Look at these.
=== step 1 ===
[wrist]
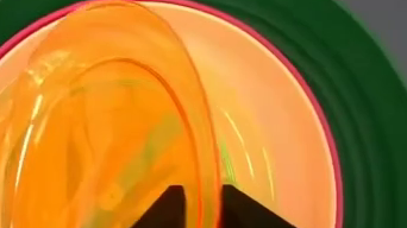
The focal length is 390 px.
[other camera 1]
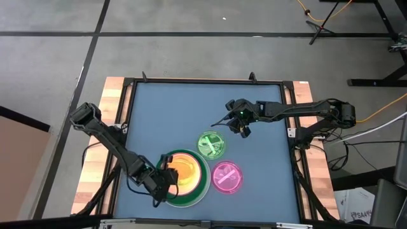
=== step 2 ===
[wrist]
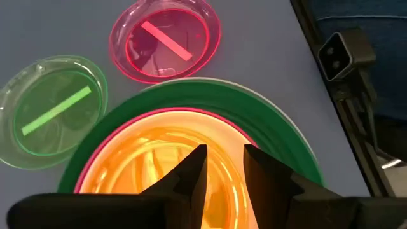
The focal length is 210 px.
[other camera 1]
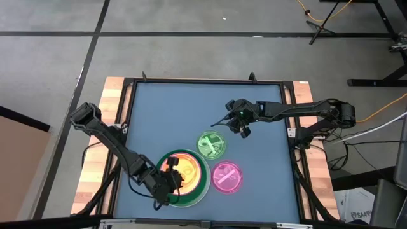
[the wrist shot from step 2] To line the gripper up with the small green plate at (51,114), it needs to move 21.9cm left.
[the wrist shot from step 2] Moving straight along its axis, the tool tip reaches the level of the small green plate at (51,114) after 16.2cm.
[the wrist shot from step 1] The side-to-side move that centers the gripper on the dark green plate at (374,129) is 9.3cm right.
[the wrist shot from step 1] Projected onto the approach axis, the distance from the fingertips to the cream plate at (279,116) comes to 8.4cm.
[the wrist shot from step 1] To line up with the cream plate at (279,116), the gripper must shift right.
